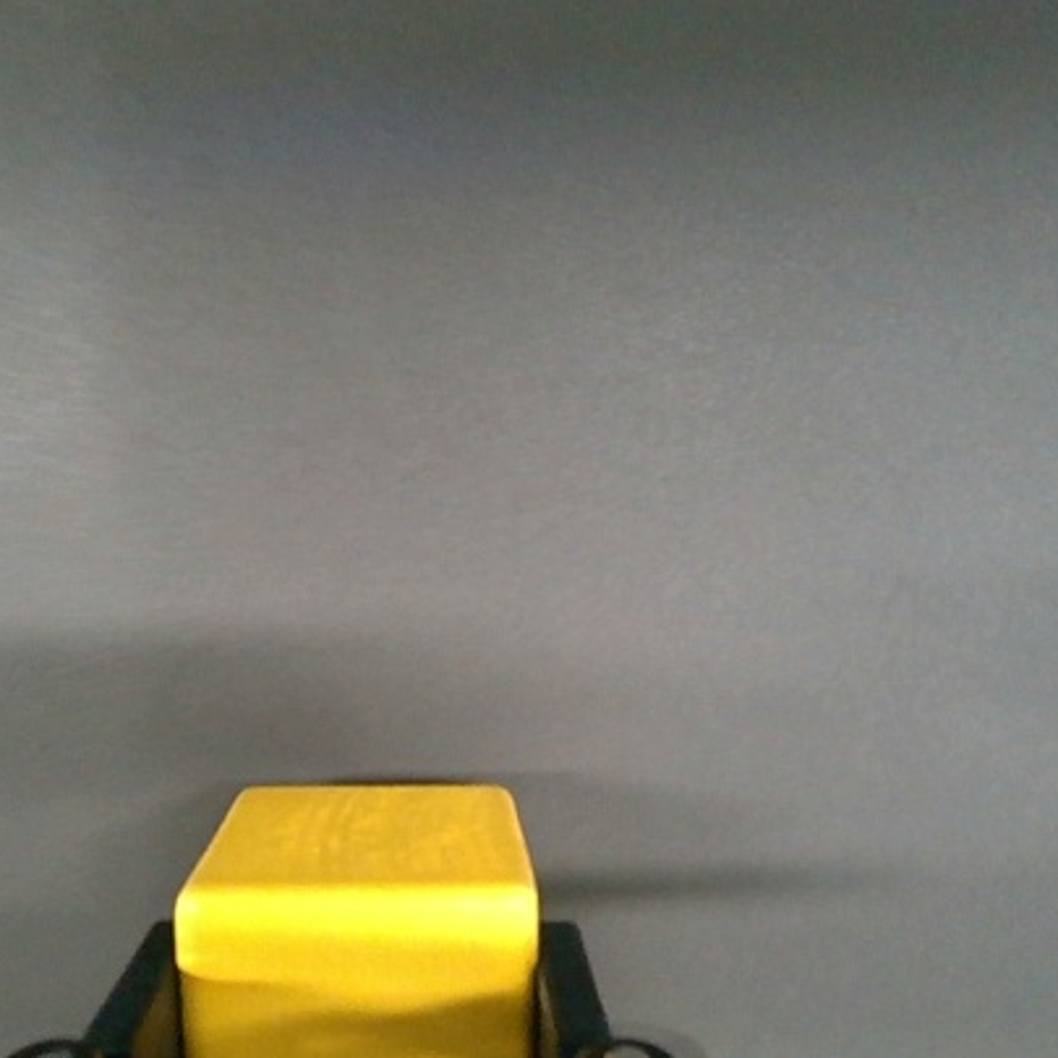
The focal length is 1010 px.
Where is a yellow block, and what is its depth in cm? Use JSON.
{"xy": [359, 926], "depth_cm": 14.0}
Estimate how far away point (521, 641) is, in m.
0.20
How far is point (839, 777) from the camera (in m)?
0.20
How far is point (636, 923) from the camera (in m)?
0.21
